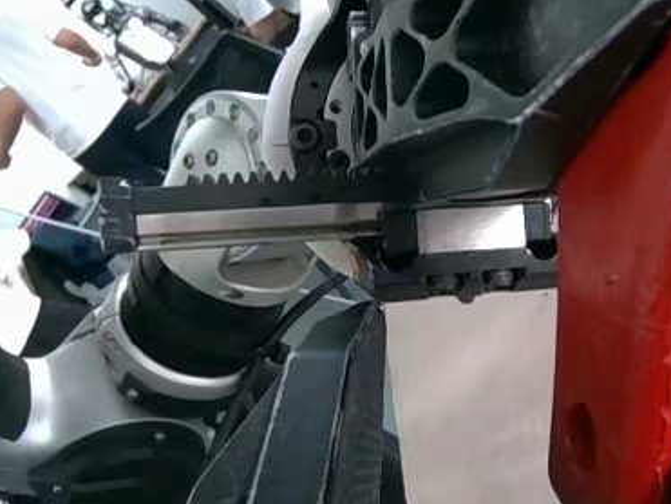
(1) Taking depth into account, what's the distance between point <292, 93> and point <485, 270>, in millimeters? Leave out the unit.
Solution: 57
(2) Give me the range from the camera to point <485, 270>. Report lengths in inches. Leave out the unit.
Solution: 4.3
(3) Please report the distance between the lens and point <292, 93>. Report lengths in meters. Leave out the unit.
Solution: 0.142
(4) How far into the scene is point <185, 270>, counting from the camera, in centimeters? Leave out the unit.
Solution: 25.2
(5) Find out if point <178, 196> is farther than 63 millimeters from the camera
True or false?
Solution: true
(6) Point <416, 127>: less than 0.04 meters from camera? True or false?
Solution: false
